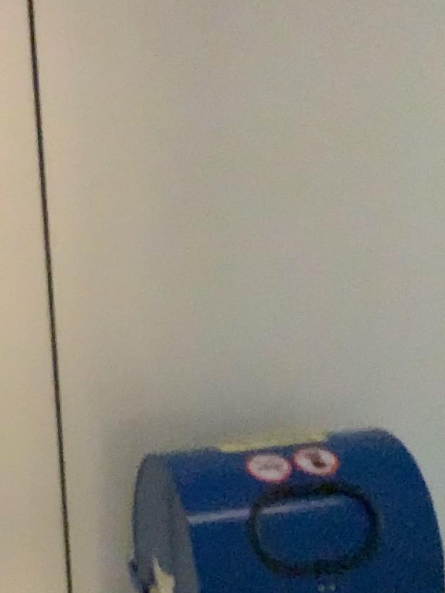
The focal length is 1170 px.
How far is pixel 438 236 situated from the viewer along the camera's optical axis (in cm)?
212

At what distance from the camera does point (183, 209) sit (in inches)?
77.7

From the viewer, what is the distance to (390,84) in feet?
6.73

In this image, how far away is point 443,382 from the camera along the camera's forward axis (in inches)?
85.1

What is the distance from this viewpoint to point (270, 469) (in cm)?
168

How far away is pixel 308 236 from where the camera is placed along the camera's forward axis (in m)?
2.04

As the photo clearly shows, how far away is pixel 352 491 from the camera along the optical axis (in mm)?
1683

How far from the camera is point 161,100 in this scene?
1940 millimetres

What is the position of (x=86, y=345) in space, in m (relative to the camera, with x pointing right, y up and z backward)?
(-0.23, -0.08, -1.96)

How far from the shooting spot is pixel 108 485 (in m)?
2.00
